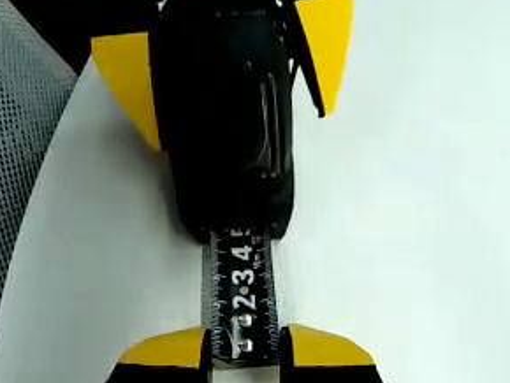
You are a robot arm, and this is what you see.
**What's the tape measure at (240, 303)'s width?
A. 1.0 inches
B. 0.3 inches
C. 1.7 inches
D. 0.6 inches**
A

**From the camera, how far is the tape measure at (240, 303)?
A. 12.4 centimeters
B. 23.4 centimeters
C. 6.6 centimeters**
A

